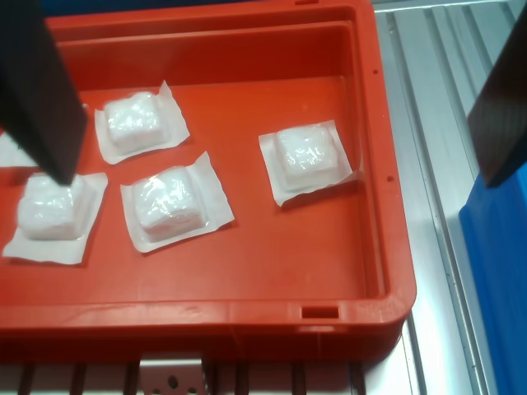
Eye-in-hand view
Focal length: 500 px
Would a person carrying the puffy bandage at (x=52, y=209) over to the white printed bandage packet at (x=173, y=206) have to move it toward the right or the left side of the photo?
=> Right
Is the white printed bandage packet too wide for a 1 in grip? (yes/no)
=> Yes
